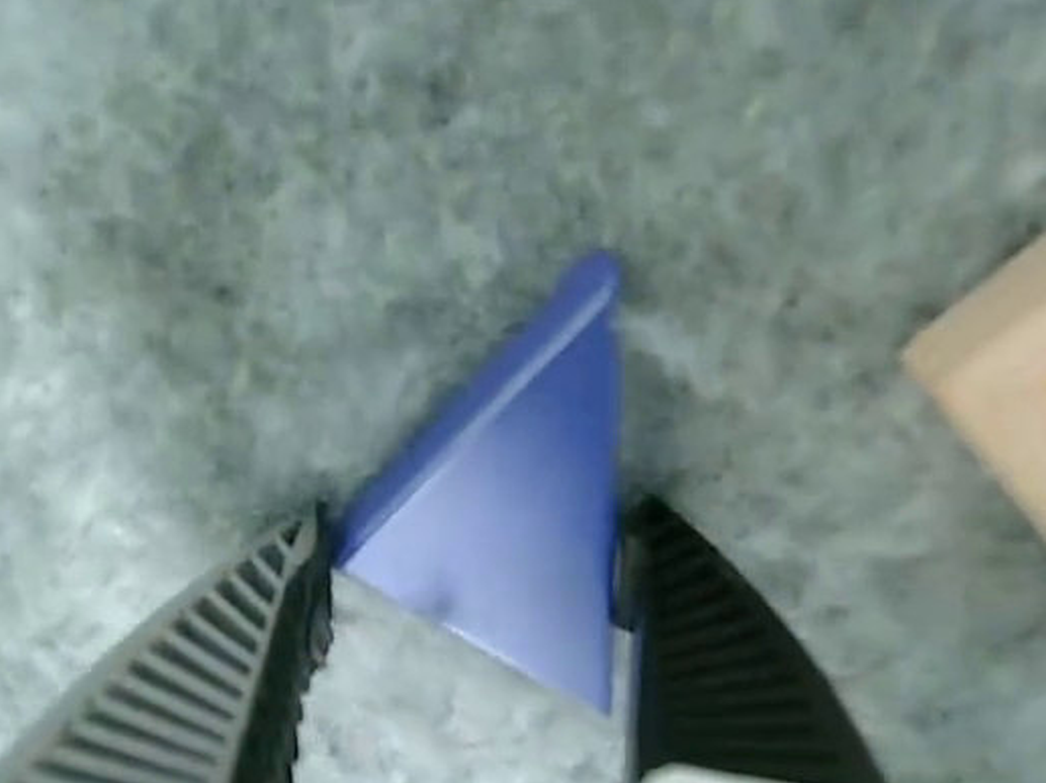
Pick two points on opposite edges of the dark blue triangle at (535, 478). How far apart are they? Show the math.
Physical span ≈ 2.9 cm
Endpoints: (380, 472), (619, 482)
Apparent span = √((619 − 380)² + (482 − 472)²) = 239 px
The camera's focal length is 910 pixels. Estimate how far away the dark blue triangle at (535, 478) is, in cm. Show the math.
Distance = focal length × physical span / apparent span = 910 × 2.9 / 239 = 11.0 cm
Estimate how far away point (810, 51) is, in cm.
9.2
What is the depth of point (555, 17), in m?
0.088
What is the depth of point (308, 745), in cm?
13.6
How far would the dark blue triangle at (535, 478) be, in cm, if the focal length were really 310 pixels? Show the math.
Distance = focal length × physical span / apparent span = 310 × 2.9 / 239 = 3.8 cm
